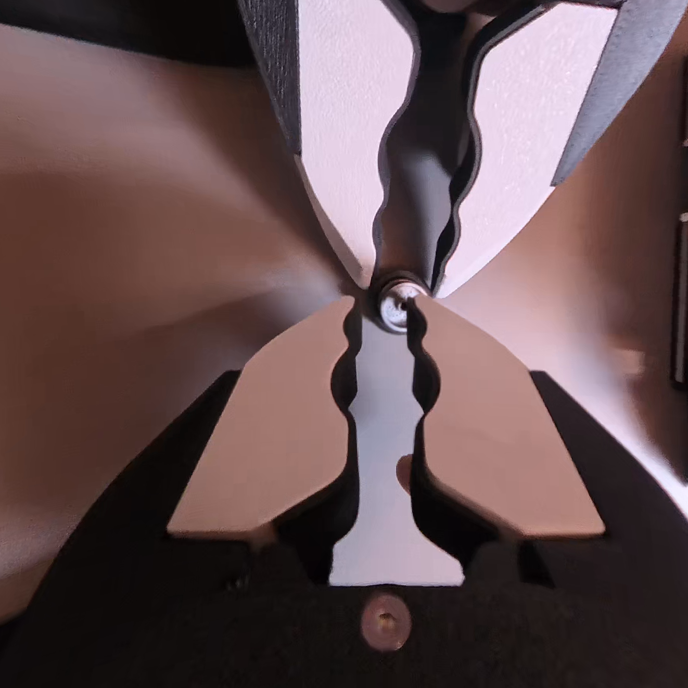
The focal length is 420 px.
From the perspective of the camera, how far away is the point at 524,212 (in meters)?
0.115

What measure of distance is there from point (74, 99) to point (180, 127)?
0.037m

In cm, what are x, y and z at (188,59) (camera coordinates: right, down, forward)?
(-5.4, -10.2, 15.3)

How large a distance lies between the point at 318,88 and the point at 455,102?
0.078 metres

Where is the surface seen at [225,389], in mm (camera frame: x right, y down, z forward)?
(-24, 9, 94)

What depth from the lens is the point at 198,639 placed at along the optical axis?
5.2cm

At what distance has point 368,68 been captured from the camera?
0.316 ft

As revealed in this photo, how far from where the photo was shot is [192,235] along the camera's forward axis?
162mm

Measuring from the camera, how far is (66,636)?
0.188 ft

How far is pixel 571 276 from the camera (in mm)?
159

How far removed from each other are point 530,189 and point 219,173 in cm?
11.1

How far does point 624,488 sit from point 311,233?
130 mm

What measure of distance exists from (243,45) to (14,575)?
21.3 centimetres

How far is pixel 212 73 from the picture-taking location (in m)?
0.155

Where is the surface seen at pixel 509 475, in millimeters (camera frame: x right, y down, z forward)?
(29, 22, 70)

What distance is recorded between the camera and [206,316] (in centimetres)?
16.5

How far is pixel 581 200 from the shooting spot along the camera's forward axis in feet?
0.510

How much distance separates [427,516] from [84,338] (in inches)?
5.81
